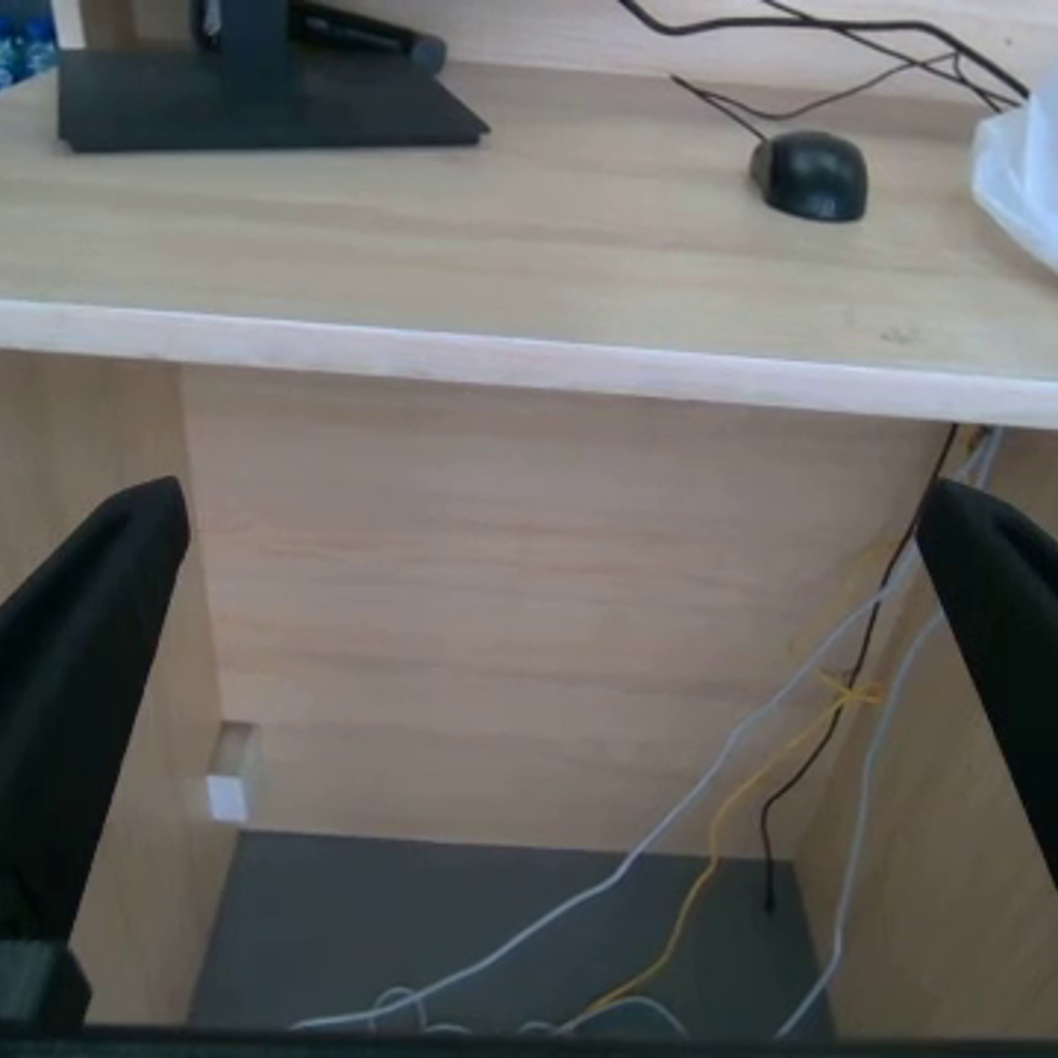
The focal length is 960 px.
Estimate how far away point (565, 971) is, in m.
1.11
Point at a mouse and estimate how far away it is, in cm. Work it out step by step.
Position in the image: (806, 163)
Edges: (753, 177), (865, 177)
Apparent span = 865 - 753 = 112 px
Actual span ≈ 5.3 cm
Depth = focal length * actual span / apparent span = 960 * 5.3 / 112 = 45.4 cm
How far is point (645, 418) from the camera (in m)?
0.84
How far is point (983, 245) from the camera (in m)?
0.45
